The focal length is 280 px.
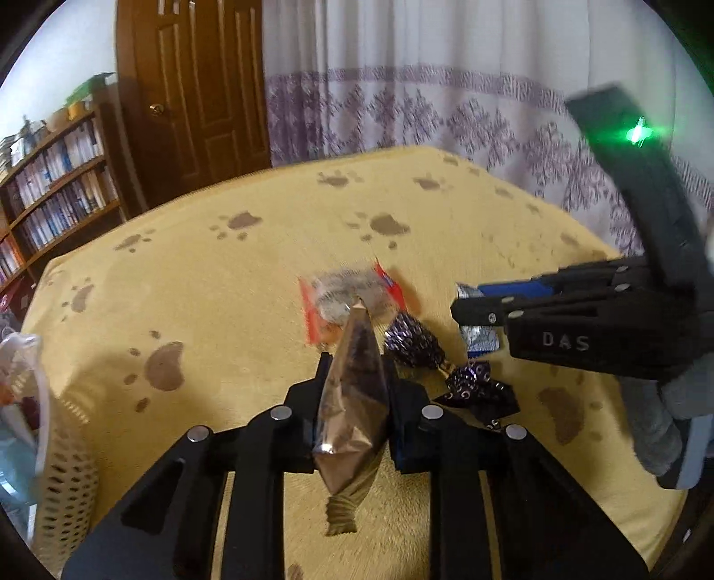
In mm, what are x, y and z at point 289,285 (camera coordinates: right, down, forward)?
(-53, -6, 224)

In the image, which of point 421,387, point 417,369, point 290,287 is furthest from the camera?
point 290,287

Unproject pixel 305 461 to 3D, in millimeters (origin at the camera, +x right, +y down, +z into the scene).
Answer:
(-14, 48, 66)

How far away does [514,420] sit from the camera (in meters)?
0.137

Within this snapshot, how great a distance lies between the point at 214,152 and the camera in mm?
1251

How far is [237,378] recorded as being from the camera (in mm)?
162

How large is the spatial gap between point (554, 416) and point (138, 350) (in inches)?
12.29

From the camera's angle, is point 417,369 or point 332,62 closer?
point 417,369

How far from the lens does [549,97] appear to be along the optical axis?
0.330 metres

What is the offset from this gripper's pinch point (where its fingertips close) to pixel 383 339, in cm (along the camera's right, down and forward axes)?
(1.9, -0.3, 5.0)

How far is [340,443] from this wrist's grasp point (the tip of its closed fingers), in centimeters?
6.3

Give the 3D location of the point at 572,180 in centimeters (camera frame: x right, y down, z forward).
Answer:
(39.3, -20.2, 34.7)

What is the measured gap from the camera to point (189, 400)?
0.483 feet

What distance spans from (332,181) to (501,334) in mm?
311

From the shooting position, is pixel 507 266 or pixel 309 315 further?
pixel 507 266

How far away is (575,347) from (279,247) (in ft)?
0.822

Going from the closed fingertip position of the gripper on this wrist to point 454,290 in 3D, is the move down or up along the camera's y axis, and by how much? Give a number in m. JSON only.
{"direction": "up", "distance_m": 0.036}

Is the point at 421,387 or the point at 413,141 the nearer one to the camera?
the point at 421,387

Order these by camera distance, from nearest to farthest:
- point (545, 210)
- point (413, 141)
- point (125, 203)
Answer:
point (545, 210), point (413, 141), point (125, 203)

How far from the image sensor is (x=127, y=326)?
0.598 ft

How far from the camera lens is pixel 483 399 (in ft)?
0.439

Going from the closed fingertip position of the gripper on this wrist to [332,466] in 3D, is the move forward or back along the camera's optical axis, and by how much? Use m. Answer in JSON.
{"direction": "back", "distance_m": 0.065}

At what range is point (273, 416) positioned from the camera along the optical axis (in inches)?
2.98

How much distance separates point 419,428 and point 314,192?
0.335 meters

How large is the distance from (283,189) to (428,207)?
198 millimetres

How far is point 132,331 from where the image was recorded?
0.590 ft

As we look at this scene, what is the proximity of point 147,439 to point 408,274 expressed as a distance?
240 millimetres
